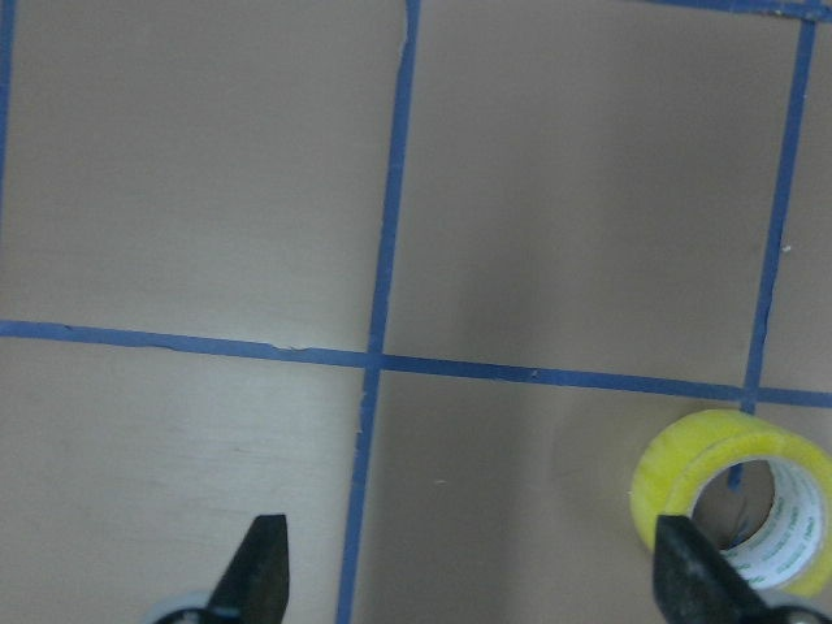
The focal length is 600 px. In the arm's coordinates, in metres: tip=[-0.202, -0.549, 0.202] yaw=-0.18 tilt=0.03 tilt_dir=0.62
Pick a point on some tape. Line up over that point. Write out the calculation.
Tape: at (787, 555)
Going straight down, the gripper lands at: (433, 383)
Gap right in the image ~ 0.209 m
Gap up in the image ~ -0.102 m
Image right, in the arm's axes = (cos(yaw), sin(yaw)) = (cos(-0.18), sin(-0.18)) = (0.984, -0.179)
Image up, in the arm's axes = (-sin(yaw), cos(yaw)) = (0.179, 0.984)
Move = gap right * image right + gap up * image up = 0.209 * (0.984, -0.179) + (-0.102) * (0.179, 0.984) = (0.187, -0.138) m
Goal = tip + move = (-0.202, -0.549) + (0.187, -0.138) = (-0.015, -0.687) m
Length of the move = sqrt(0.187**2 + (-0.138)**2) = 0.232 m
Lined up before moving (within 0.02 m)? 0.232 >= 0.02, so no
